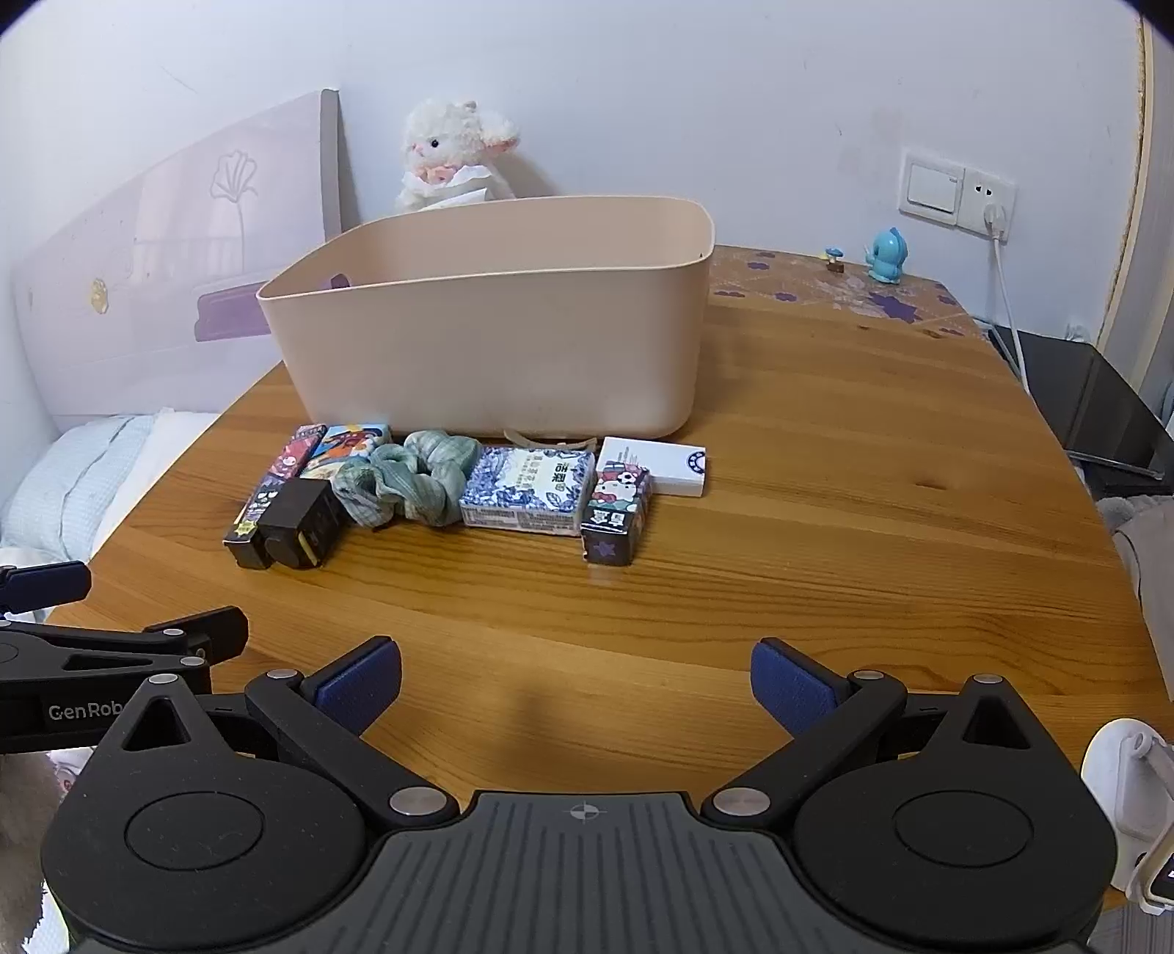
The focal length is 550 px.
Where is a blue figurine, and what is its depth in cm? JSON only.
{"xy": [886, 256], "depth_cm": 55.0}
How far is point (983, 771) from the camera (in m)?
0.05
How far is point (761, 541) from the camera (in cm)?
28.0
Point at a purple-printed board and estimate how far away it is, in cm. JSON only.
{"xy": [136, 306], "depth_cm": 81.7}
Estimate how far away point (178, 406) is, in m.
0.95
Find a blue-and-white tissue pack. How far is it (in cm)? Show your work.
Pixel: (519, 488)
Opposite edges: (467, 482), (588, 494)
Apparent size = √((588 − 467)² + (494 − 482)²) = 122 px
Actual size ≈ 6.6 cm
Distance from the camera = focal length × actual size / apparent size = 550 × 6.6 / 122 = 29.8 cm
